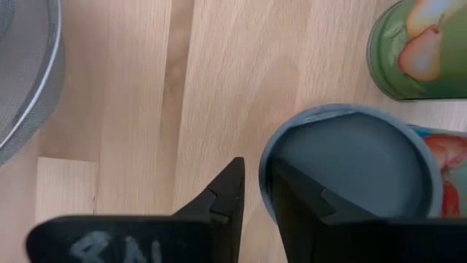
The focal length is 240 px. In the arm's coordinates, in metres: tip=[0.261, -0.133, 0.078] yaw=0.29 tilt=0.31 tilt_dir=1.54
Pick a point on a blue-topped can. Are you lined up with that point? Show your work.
Blue-topped can: pixel (454, 162)
Where the gripper would land: (244, 155)
Offset right in the image ≈ 0.077 m
Offset up in the image ≈ 0.007 m, after correcting for the viewing angle (in raw pixels, the point is below the landing spot)
Image right, in the arm's axes = (cos(yaw), sin(yaw)) = (cos(0.29), sin(0.29)) = (0.958, 0.286)
Image up, in the arm's axes = (-sin(yaw), cos(yaw)) = (-0.286, 0.958)
Move = offset right * image right + offset up * image up = 0.077 * (0.958, 0.286) + 0.007 * (-0.286, 0.958) = (0.072, 0.029) m
Target = tip + move = (0.261, -0.133) + (0.072, 0.029) = (0.333, -0.104) m
Length of the move = sqrt(0.072^2 + 0.029^2) = 0.078 m
Lined up (within 0.02 m)? 0.078 >= 0.02, so no
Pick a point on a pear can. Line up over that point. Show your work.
Pear can: pixel (417, 44)
Where the gripper would land: (244, 155)
Offset right in the image ≈ 0.082 m
Offset up in the image ≈ 0.062 m
Image right, in the arm's axes = (cos(yaw), sin(yaw)) = (cos(0.29), sin(0.29)) = (0.958, 0.286)
Image up, in the arm's axes = (-sin(yaw), cos(yaw)) = (-0.286, 0.958)
Move = offset right * image right + offset up * image up = 0.082 * (0.958, 0.286) + 0.062 * (-0.286, 0.958) = (0.061, 0.083) m
Target = tip + move = (0.261, -0.133) + (0.061, 0.083) = (0.322, -0.050) m
Length of the move = sqrt(0.061^2 + 0.083^2) = 0.103 m
Lined up before the move (within 0.02 m)? 0.103 >= 0.02, so no
